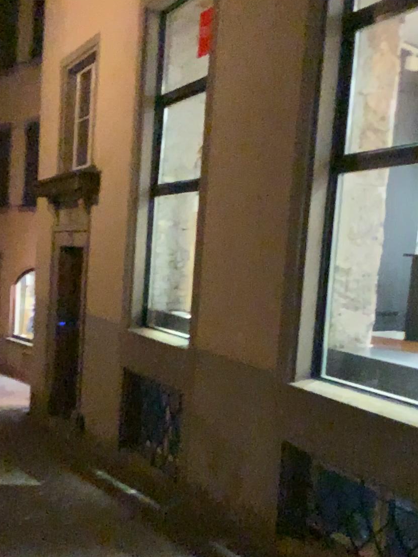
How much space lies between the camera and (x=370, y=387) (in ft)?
15.4

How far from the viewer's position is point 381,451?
13.6 ft

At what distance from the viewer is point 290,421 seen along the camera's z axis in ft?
16.1

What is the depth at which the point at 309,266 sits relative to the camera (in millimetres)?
5005

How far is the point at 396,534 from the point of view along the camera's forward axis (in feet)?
13.4

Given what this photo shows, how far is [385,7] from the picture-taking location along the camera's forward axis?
4659 mm

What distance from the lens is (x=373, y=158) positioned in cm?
455
